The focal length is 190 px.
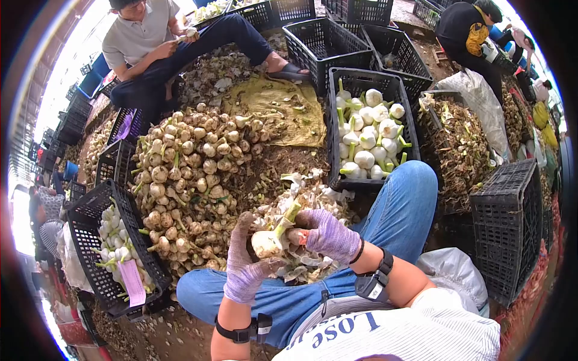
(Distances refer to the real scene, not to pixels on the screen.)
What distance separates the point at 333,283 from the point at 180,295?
39.8 cm

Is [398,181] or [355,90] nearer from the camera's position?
[398,181]

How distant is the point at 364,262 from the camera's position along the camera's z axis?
254mm

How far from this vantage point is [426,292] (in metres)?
0.21

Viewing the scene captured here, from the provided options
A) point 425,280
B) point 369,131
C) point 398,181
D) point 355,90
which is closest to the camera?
point 425,280

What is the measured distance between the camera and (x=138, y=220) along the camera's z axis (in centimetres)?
57.6

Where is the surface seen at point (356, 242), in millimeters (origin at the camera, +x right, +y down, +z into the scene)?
(98, 87, 258)

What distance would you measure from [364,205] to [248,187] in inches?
19.36

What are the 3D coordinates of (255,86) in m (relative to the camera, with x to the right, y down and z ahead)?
(-0.204, -0.558, 0.926)

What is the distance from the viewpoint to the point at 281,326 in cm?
34.3

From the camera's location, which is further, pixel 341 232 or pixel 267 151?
pixel 267 151

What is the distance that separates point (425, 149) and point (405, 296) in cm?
61.1

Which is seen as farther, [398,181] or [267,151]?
[267,151]

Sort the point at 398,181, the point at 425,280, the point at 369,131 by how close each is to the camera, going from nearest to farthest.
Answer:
1. the point at 425,280
2. the point at 398,181
3. the point at 369,131

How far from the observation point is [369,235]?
1.351 ft

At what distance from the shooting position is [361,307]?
0.972ft

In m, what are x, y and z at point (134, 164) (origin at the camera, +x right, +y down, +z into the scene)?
(-0.817, -0.106, 0.702)

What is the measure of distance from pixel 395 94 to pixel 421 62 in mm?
378

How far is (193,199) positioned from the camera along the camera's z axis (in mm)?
685

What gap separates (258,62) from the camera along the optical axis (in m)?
0.91

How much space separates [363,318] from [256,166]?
0.70 meters

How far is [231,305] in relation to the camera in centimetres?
24.7

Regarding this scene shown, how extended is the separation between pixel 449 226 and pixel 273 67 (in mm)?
1198
